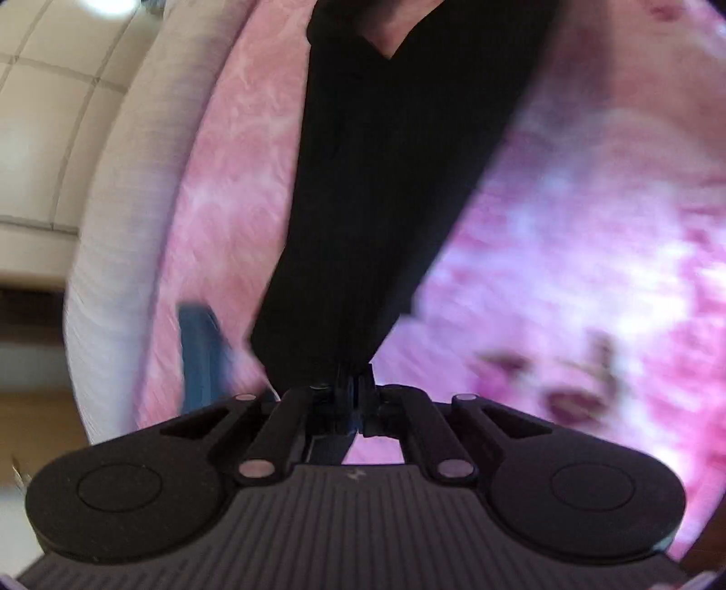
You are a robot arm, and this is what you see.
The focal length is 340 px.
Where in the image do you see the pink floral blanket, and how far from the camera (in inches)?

[590, 254], 7.3 in

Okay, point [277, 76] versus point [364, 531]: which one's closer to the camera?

point [364, 531]

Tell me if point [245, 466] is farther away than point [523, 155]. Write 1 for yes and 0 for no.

0

